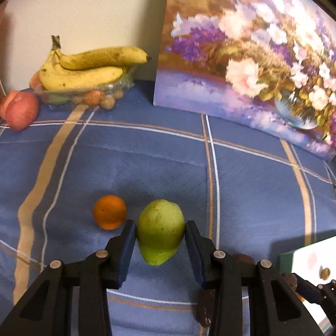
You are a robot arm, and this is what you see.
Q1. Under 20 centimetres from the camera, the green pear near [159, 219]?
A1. yep

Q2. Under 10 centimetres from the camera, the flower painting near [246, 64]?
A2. nope

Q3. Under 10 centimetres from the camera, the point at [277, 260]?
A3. nope

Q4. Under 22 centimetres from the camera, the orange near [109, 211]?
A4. yep

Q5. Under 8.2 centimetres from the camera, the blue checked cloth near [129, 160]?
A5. nope

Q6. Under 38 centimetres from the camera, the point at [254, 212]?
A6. yep

